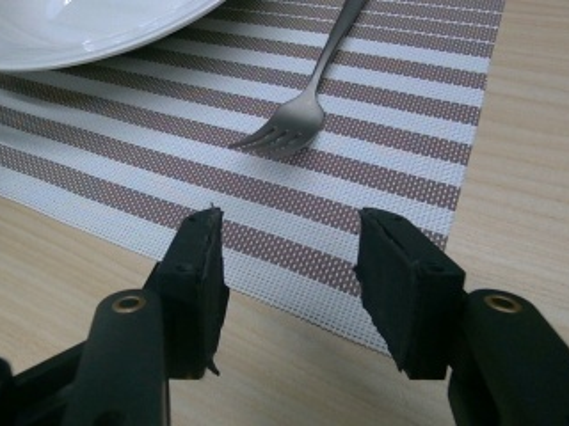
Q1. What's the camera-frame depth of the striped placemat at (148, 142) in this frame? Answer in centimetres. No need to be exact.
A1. About 18 cm.

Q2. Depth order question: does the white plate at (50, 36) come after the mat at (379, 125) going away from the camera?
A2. yes

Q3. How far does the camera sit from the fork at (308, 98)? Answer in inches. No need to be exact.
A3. It's about 7 in away.

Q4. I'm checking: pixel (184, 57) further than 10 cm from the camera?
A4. yes

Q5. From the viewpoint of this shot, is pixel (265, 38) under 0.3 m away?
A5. yes

